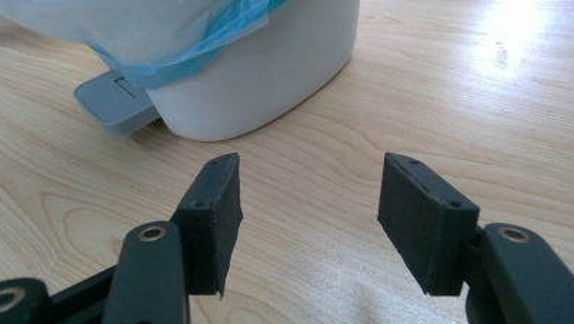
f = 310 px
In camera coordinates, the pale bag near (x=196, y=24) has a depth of 14 centimeters.
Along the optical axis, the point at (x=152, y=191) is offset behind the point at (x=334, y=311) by 5 centimeters.
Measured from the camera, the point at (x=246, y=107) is 19 centimeters away.
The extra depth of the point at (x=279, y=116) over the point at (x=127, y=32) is 8 centimeters.
